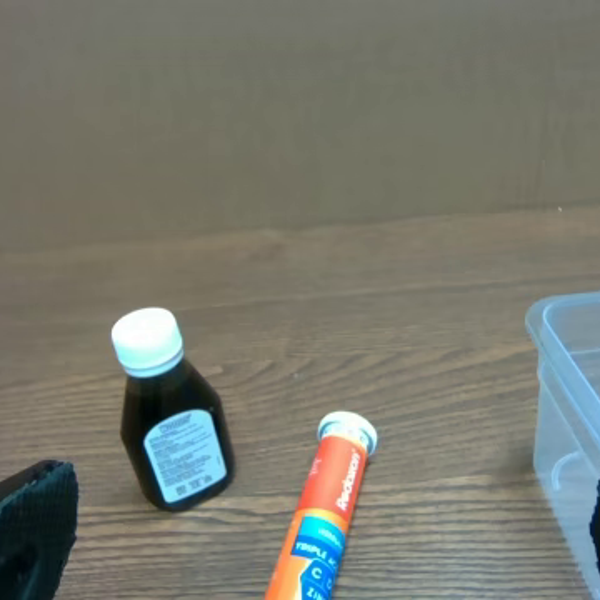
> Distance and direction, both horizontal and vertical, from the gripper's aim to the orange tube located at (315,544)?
0.3 in to the left, 5.1 in down
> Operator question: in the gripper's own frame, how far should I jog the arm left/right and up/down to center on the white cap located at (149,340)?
3.4 in to the left, 2.1 in down
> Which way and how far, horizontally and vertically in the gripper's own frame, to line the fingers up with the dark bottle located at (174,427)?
3.1 in to the left, 4.0 in down
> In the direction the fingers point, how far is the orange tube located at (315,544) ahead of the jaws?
3.8 in
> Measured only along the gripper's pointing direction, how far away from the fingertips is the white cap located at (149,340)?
5.8 in
